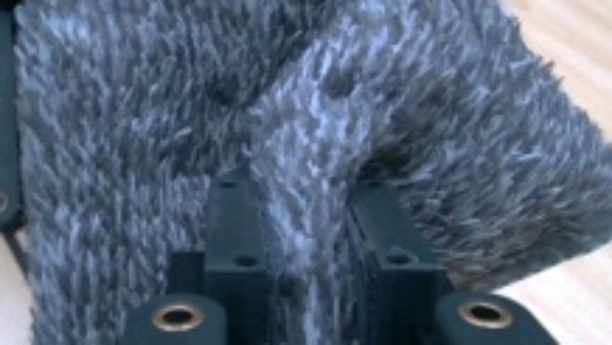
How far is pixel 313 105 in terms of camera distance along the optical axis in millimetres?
94

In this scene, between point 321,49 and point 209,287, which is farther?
point 321,49

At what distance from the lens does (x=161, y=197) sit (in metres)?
0.096

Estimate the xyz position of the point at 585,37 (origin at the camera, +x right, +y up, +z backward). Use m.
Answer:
(0.170, 0.083, -0.394)

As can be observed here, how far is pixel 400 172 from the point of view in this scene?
0.100 m

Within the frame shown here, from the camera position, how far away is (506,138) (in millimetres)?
108

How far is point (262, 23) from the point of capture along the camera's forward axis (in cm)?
10.0

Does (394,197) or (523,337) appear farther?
(394,197)

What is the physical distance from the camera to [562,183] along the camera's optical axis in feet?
0.370

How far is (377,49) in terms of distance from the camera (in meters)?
0.096

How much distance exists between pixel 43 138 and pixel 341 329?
54 millimetres

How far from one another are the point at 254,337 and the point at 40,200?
4.1 cm

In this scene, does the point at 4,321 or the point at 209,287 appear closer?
the point at 209,287

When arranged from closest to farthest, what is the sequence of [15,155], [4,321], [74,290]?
[74,290], [15,155], [4,321]

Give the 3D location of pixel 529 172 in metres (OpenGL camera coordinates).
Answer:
(0.038, 0.000, -0.110)

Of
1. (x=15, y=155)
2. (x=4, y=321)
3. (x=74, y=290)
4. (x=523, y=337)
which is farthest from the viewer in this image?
(x=4, y=321)

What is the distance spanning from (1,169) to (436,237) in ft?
0.293

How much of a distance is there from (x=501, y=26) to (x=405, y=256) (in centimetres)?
5.1

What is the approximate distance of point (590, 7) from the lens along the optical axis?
422 mm

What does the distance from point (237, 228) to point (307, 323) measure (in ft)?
0.053

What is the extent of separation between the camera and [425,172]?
102mm

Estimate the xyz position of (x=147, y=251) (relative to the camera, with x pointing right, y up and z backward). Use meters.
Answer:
(-0.025, -0.012, -0.095)
